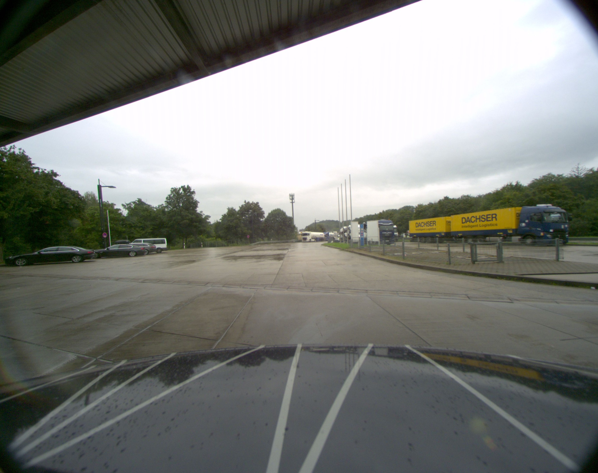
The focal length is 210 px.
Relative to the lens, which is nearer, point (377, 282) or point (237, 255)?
point (377, 282)

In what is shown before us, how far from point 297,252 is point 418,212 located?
48085mm

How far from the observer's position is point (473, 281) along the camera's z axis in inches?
276

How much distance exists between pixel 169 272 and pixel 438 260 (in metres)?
13.9

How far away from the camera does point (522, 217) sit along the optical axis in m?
21.1

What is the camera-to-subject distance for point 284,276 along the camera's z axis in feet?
29.2

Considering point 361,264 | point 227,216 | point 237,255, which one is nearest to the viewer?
point 361,264

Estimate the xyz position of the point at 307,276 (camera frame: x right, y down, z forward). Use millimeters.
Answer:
(290, 1548, 8633)

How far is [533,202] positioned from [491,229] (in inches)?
812

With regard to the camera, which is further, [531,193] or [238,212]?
[238,212]

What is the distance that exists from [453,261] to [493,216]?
19928 mm

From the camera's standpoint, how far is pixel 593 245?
1824 cm

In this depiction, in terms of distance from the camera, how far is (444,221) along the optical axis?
99.8ft

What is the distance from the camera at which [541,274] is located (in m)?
7.13

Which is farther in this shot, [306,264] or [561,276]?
[306,264]

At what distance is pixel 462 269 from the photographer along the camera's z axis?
8.32 m

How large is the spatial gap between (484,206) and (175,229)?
60173 mm

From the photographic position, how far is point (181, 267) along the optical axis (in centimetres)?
1306

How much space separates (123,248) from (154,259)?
20.3ft

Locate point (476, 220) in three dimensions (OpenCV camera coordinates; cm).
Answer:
(2165, -226, 2577)

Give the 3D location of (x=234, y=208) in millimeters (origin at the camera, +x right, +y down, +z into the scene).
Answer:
(-17625, -8095, 55887)

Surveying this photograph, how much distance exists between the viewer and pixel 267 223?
61241mm

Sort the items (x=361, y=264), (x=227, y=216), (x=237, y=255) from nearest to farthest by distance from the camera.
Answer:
(x=361, y=264), (x=237, y=255), (x=227, y=216)
